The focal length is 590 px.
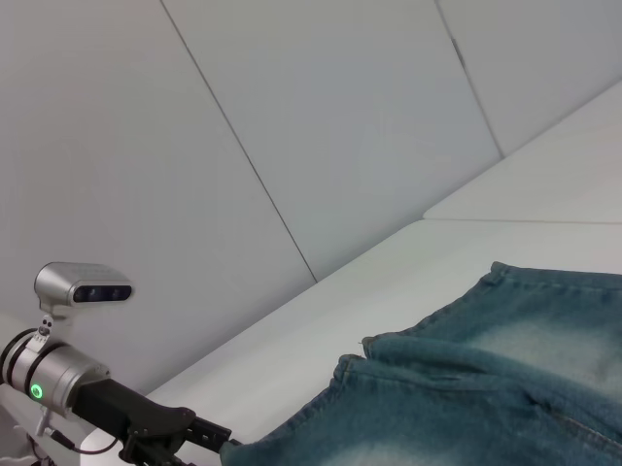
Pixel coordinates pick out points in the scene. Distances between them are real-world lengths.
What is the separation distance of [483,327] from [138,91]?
0.565m

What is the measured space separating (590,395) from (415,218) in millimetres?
636

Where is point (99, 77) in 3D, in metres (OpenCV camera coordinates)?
(-0.293, -0.213, 0.802)

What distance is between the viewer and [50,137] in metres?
0.787

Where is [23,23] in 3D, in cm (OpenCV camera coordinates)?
(-37.6, -27.1, 76.1)

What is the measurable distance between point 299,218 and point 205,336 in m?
0.230

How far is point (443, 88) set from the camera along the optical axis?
0.969 metres

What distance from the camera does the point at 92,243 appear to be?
2.685ft

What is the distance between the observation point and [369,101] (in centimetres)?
93.2

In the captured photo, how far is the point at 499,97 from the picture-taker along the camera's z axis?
3.295ft

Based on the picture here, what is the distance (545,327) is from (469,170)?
55.3 centimetres

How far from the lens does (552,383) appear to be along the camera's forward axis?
0.378m

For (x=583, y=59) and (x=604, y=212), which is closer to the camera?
(x=604, y=212)

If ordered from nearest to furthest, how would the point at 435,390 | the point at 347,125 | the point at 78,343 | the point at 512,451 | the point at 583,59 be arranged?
the point at 512,451
the point at 435,390
the point at 78,343
the point at 347,125
the point at 583,59

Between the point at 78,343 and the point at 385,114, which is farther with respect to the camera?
the point at 385,114

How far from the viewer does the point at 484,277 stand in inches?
23.80

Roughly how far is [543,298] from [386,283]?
25.8 centimetres

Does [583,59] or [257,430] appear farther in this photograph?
[583,59]

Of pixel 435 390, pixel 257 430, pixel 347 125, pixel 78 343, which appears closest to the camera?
pixel 435 390

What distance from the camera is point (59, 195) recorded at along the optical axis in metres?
0.797

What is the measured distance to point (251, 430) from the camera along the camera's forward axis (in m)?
0.583

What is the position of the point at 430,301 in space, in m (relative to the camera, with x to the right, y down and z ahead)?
(0.125, 0.074, 0.652)

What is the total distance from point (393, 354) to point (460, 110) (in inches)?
22.47
